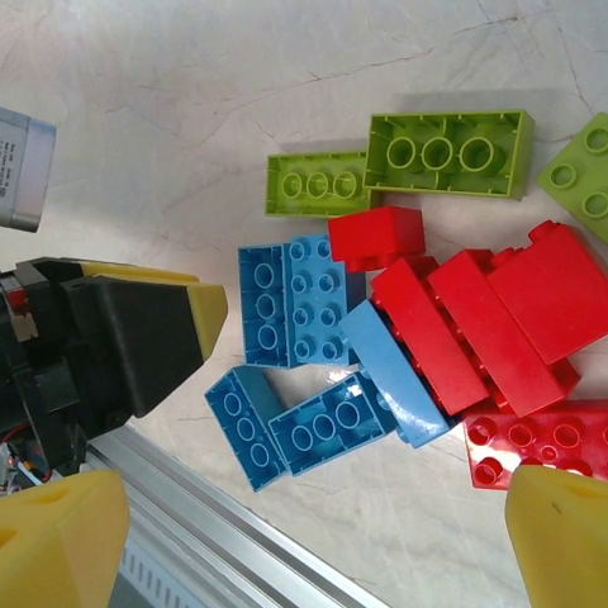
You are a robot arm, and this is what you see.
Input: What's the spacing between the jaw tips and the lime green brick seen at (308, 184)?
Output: Around 18.2 centimeters to the lime green brick seen at (308, 184).
